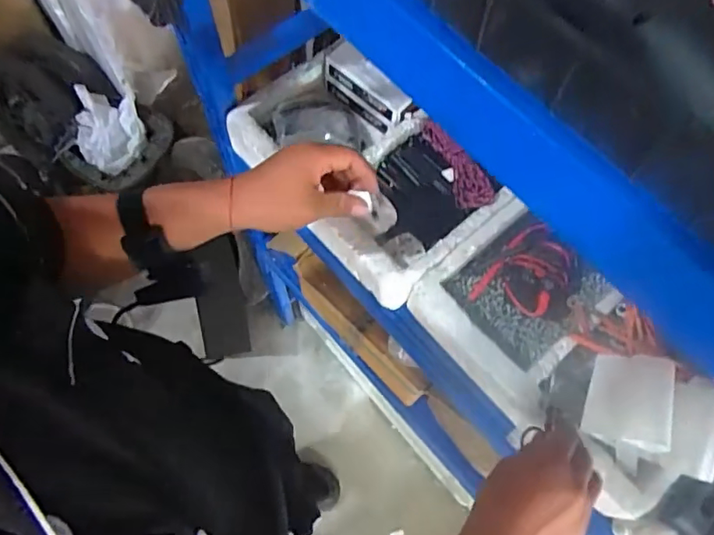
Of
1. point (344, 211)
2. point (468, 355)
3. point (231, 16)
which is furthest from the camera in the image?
point (231, 16)

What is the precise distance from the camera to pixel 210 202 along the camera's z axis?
1.525ft

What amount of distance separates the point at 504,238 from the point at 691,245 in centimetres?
40.1

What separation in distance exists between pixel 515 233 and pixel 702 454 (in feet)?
0.94

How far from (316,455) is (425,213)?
3.122 feet

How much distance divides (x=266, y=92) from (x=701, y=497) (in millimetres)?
645

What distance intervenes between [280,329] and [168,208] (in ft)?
3.38

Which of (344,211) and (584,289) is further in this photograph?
(584,289)

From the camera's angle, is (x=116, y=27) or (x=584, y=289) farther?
(x=116, y=27)

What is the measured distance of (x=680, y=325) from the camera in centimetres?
25.5

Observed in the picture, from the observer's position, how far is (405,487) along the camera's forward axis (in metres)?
1.35

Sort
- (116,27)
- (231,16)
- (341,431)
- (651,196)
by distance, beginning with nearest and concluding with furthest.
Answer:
1. (651,196)
2. (231,16)
3. (116,27)
4. (341,431)

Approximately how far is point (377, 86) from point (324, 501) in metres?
1.06

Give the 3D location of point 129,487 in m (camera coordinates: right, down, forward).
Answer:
(-0.118, 0.114, 0.279)

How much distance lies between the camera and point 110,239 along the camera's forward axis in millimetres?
458

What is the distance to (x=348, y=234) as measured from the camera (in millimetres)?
591

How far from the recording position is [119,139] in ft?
4.26

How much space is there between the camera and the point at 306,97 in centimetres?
68.2

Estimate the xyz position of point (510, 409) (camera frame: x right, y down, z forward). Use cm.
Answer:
(16.1, 14.9, 55.7)

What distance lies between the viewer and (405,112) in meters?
0.65

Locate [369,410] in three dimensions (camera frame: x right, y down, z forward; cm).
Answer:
(3.2, 37.9, 140.8)

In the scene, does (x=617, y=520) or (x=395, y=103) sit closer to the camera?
(x=617, y=520)

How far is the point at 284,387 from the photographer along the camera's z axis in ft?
4.70
